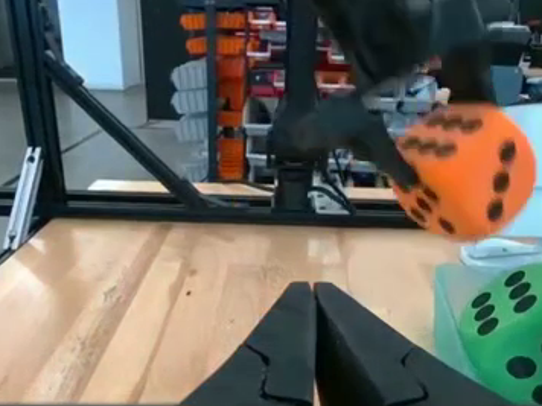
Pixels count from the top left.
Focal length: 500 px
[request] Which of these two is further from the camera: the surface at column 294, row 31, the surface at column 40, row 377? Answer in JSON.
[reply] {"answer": "surface at column 294, row 31"}
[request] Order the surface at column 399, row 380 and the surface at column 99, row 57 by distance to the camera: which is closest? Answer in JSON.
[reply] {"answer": "surface at column 399, row 380"}
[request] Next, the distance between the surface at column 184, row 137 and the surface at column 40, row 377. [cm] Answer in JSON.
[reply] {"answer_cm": 230.9}
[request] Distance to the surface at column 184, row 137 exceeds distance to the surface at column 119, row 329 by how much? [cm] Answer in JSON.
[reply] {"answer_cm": 217.3}
